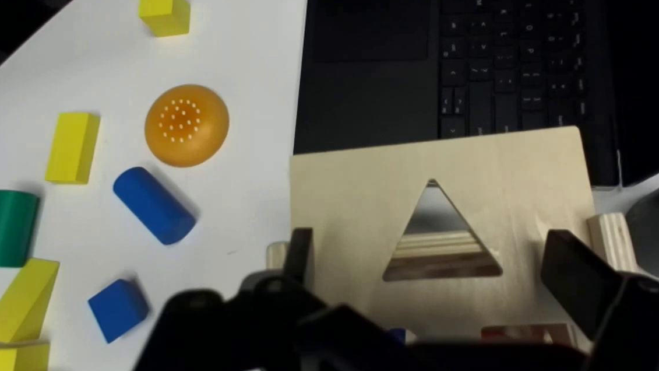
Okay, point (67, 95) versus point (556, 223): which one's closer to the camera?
point (556, 223)
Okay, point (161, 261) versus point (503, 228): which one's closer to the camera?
point (503, 228)
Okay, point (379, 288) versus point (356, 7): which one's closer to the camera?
point (379, 288)
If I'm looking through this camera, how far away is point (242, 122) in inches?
14.0 inches
